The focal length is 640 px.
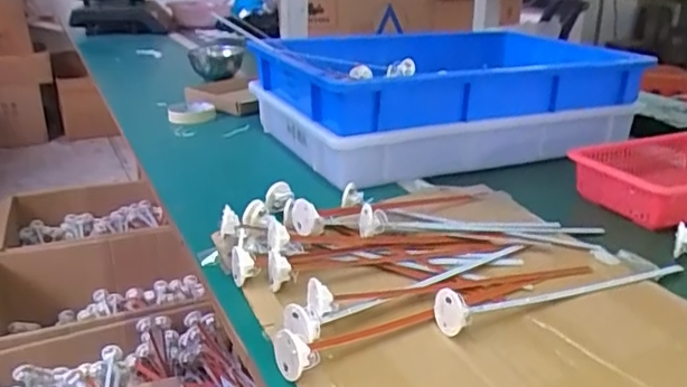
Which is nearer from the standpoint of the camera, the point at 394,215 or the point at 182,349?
the point at 394,215

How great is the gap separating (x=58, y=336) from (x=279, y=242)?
2.564 ft

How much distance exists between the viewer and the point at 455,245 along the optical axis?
2.208 ft

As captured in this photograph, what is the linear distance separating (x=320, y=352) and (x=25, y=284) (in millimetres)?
1186

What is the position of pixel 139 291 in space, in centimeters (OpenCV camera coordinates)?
(-50.0, 24.0, 155.6)

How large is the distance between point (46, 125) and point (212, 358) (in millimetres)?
1555

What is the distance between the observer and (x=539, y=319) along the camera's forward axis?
553 millimetres

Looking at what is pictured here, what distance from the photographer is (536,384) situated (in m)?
0.470

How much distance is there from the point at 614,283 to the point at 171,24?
1.409 meters

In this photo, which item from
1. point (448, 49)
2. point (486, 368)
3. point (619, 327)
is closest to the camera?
point (486, 368)

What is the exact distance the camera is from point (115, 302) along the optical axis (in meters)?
1.542

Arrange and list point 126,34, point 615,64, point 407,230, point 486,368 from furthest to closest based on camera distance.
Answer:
1. point 126,34
2. point 615,64
3. point 407,230
4. point 486,368

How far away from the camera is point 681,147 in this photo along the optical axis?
0.899 m

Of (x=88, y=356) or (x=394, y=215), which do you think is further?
(x=88, y=356)

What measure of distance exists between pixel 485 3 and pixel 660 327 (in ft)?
2.837

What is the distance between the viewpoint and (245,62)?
133.2 centimetres

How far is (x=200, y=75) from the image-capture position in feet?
4.234

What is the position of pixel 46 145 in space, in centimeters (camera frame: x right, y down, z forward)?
(-119.2, -19.1, 255.0)

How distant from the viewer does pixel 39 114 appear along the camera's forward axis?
2338mm

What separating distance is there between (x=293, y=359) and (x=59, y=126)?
2.266 m

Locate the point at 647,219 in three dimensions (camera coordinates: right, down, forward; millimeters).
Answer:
(355, 31, 743)

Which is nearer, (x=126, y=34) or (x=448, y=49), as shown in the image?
(x=448, y=49)

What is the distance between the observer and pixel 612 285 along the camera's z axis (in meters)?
0.611
